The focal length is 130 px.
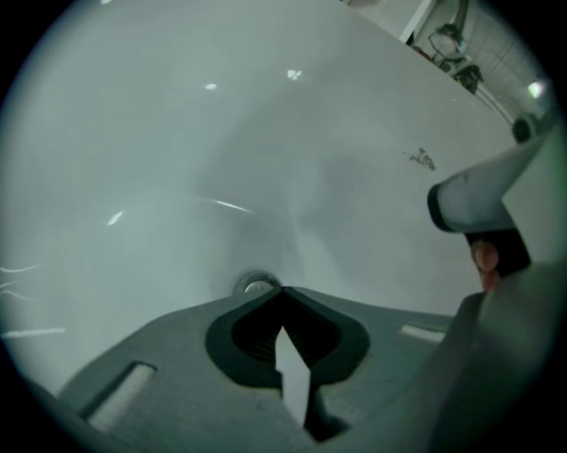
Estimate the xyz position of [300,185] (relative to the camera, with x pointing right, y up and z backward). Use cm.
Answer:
(2.3, 5.0, -17.0)

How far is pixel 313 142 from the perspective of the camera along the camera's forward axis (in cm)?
16.1

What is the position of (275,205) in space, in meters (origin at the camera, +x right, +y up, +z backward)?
(-0.010, 0.023, -0.170)

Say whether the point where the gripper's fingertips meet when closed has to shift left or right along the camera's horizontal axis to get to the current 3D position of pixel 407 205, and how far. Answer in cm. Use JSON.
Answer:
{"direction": "right", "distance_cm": 17.5}

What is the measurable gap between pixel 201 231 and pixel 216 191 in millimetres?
55

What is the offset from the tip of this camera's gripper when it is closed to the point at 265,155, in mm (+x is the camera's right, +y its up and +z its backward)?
(-31, 140, -48)

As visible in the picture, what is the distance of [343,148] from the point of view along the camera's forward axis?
15.9 centimetres

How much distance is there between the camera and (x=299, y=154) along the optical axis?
164 mm

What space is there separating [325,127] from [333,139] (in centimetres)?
1.9

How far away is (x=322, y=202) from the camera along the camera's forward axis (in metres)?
0.171

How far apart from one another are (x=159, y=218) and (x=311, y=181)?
0.209 m

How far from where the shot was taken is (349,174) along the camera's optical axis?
16.3cm

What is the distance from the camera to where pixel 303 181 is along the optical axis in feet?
0.555

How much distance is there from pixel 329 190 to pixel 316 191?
0.055ft

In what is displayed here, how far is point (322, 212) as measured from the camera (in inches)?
6.79

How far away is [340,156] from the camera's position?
0.162 m

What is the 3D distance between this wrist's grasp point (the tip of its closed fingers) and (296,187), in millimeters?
118

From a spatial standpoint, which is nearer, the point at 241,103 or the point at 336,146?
the point at 241,103

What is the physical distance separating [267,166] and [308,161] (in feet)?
0.178

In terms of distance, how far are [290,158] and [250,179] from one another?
5.8cm

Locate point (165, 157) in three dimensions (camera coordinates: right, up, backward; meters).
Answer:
(-0.147, 0.084, -0.124)

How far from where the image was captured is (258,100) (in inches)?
5.03
